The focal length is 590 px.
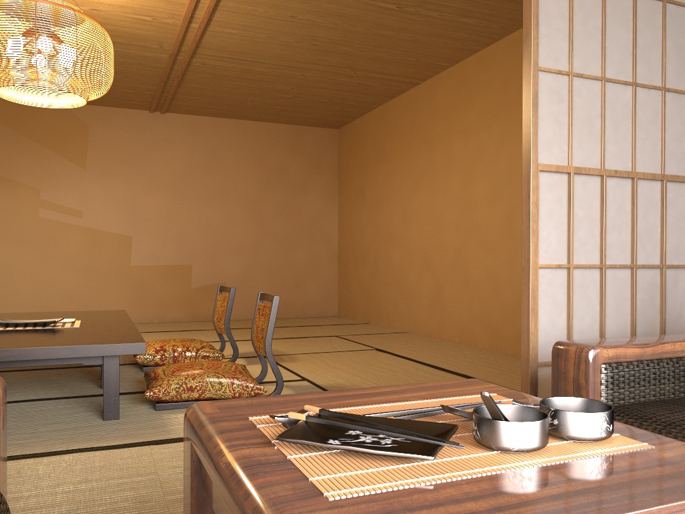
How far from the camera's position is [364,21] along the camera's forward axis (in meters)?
4.39

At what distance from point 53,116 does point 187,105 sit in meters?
1.47

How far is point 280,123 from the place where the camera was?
24.9 feet

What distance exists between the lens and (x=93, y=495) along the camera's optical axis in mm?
1805

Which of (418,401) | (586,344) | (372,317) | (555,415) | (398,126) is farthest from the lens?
(372,317)

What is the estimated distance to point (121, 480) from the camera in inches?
76.0

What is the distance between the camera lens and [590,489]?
55 centimetres

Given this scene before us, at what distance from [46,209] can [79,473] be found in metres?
5.35

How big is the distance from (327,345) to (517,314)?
161 centimetres

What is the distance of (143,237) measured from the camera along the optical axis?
6.97 m

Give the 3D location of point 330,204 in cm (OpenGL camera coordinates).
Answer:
(-16, 85, -787)

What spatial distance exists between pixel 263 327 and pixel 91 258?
4.27m

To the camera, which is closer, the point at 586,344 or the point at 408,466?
the point at 408,466

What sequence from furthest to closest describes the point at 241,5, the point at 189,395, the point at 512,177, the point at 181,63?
the point at 181,63
the point at 512,177
the point at 241,5
the point at 189,395

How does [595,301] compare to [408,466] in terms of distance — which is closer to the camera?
[408,466]

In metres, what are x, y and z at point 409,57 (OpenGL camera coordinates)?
(0.58, 1.83, -5.16)

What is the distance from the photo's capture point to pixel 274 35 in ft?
15.3

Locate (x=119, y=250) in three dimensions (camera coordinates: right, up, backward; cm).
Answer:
(-258, 21, -687)

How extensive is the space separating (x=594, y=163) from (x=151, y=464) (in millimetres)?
2813

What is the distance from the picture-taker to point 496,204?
15.7ft

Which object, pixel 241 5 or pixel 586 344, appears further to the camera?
pixel 241 5

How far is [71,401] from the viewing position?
302 centimetres

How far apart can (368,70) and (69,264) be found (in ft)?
12.9
